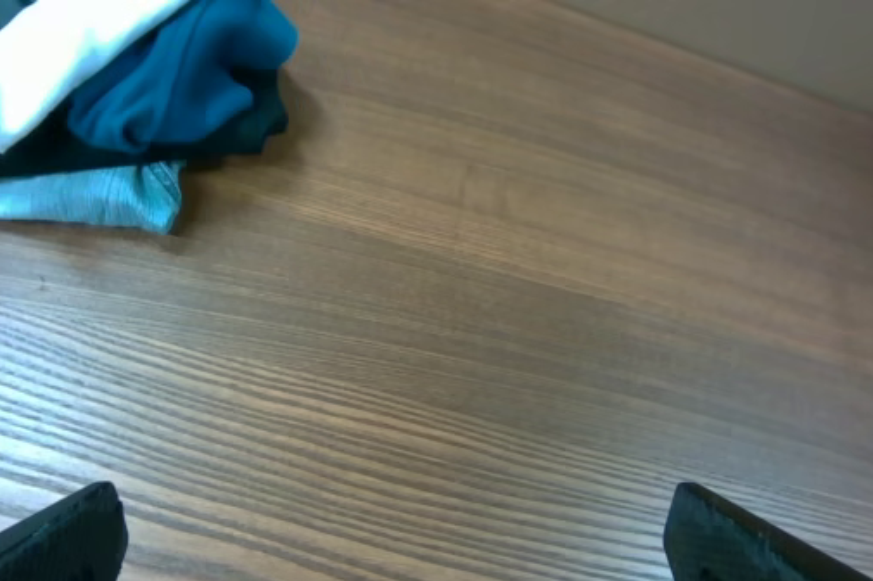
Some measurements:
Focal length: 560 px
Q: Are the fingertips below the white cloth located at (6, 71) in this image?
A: yes
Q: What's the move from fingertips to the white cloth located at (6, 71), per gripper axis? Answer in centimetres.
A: 19.7 cm left, then 5.8 cm up, then 23.1 cm forward
